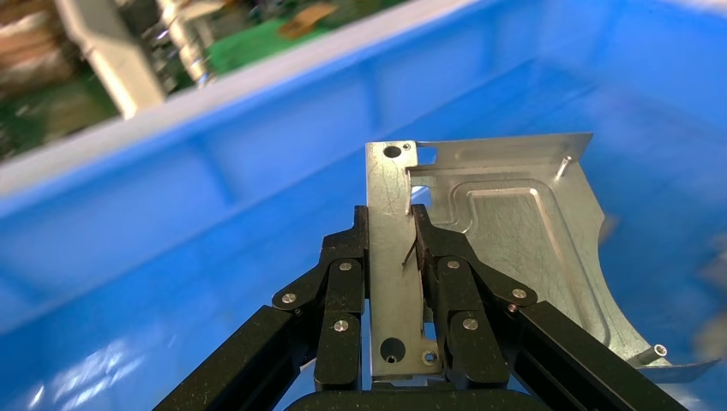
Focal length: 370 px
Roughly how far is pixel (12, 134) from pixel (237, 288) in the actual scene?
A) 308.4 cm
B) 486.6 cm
A)
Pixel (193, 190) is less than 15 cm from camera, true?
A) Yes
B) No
B)
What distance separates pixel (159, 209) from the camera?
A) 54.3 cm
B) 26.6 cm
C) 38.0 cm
B)
